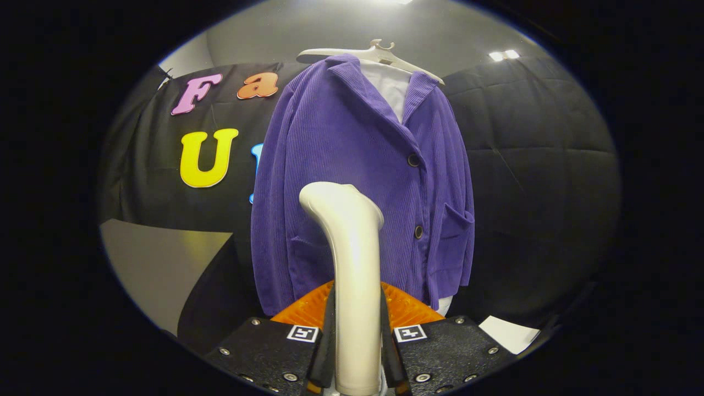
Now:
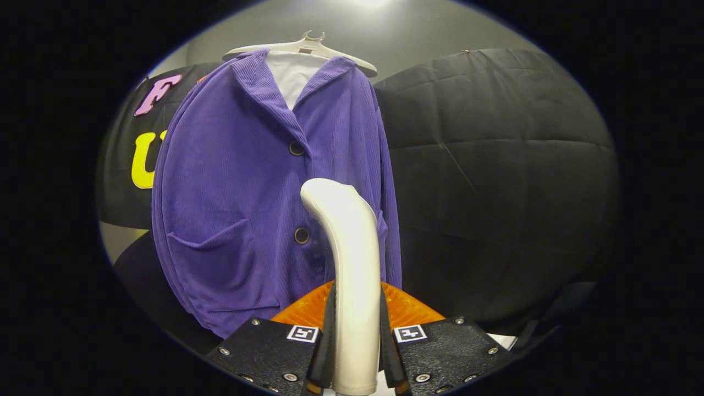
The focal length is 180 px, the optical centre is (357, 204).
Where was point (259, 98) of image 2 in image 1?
[382, 112]
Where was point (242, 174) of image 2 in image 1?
[372, 181]
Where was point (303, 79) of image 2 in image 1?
[399, 94]
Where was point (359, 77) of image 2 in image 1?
[439, 93]
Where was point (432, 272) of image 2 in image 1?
[482, 268]
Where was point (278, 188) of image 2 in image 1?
[402, 194]
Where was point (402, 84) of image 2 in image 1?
[452, 88]
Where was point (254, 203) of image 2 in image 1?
[384, 206]
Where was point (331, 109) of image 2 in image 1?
[429, 125]
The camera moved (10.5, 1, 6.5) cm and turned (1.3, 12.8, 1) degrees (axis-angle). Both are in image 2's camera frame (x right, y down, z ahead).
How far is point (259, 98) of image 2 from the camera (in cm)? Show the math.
Match in image 1: (382, 112)
Lens distortion: too large to triangulate
Depth by eye ≈ 16.9 cm
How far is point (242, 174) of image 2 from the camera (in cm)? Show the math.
Match in image 1: (372, 181)
Lens distortion: too large to triangulate
Depth by eye ≈ 18.6 cm
